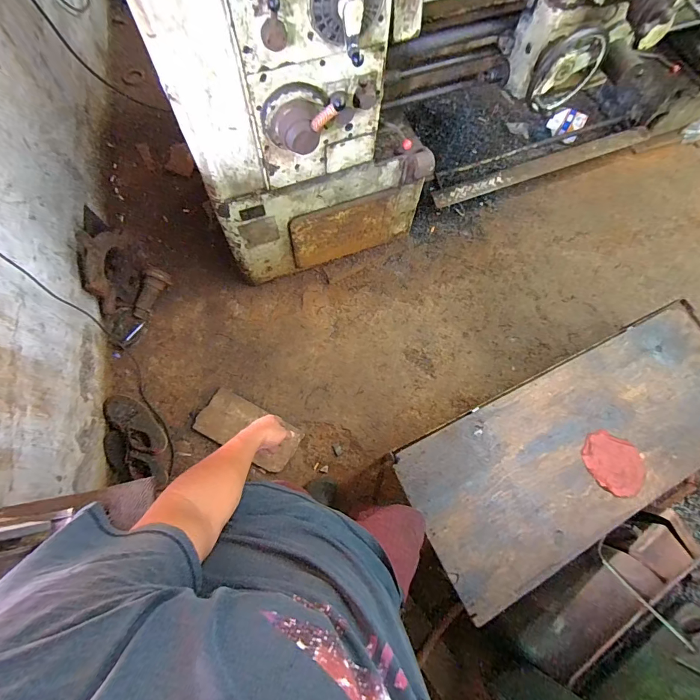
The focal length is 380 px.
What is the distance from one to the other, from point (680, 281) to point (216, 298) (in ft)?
7.014

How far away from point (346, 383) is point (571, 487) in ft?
2.772

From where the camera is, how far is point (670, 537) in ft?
3.486

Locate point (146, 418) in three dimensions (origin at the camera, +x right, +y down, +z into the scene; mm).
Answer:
(-774, 262, 1451)

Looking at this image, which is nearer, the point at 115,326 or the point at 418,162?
the point at 418,162

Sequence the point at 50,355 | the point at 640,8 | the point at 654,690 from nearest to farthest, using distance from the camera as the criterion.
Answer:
the point at 654,690 < the point at 640,8 < the point at 50,355

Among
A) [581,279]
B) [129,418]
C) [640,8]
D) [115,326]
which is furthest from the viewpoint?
[581,279]

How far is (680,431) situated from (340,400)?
1142mm

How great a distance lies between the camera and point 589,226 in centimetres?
184.4

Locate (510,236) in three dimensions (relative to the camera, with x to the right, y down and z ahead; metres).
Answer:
(0.773, -0.548, 1.834)

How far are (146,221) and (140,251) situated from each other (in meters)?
0.383

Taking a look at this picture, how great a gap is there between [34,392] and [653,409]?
191.2 centimetres

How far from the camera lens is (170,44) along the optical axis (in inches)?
30.08

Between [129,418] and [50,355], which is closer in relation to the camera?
[50,355]

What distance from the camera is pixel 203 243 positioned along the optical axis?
167.5cm

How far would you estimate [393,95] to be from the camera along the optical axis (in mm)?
1274

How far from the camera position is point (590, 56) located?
107.5 cm

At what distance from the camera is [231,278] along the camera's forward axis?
66.00 inches

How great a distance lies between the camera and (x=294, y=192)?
1254 mm

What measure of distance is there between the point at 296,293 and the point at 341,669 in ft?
4.885

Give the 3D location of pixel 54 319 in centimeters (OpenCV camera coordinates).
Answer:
(-97.3, -10.2, 125.7)

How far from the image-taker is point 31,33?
4.591 ft

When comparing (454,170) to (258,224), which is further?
(454,170)
